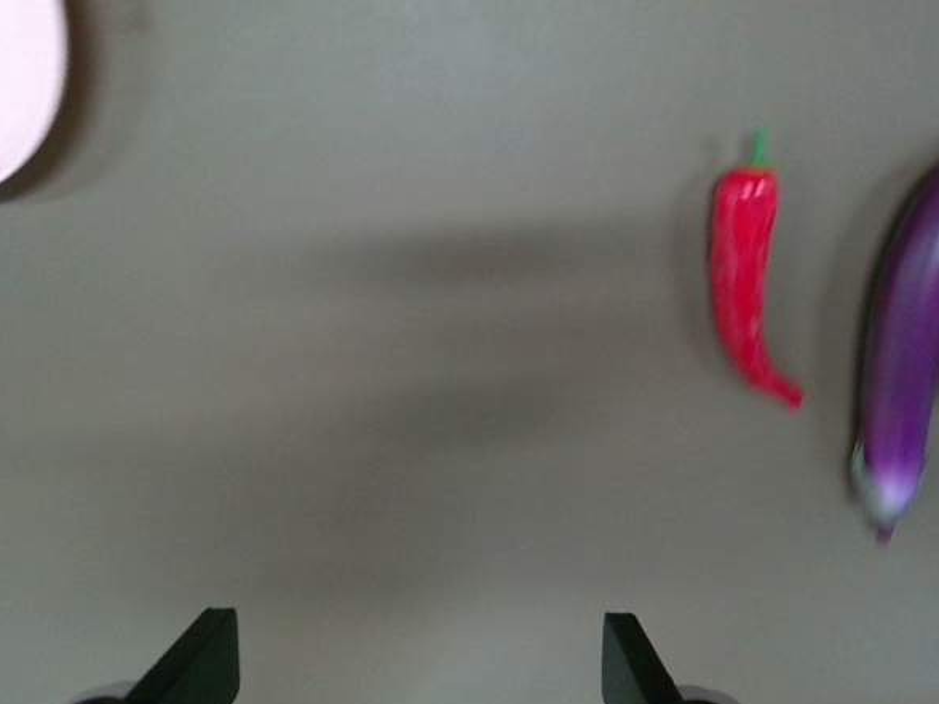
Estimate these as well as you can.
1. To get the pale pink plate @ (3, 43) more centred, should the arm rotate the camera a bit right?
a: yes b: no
b: no
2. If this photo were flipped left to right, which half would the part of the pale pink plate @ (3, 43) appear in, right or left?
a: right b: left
a: right
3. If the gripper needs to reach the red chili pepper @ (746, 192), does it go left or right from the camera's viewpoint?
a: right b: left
a: right
